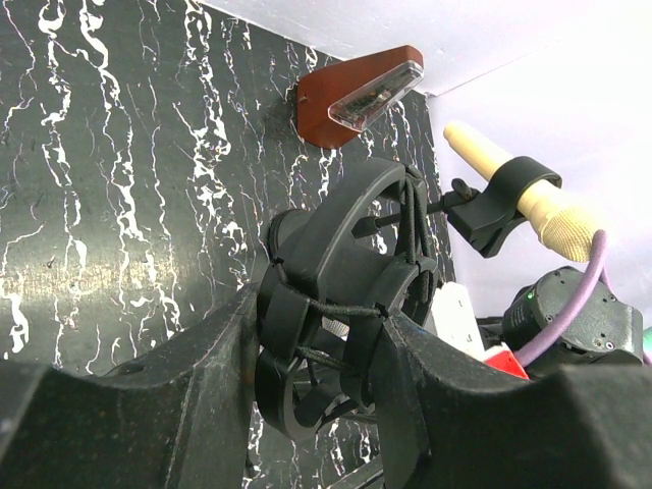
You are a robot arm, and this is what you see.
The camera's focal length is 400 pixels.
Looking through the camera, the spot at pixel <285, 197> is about 60.1 cm away.
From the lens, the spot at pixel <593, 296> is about 24.8 cm away.
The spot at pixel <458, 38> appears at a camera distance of 74.3 cm.
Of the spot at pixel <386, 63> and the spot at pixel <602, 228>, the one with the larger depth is the spot at pixel <386, 63>.
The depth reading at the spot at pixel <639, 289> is 70.5 cm.
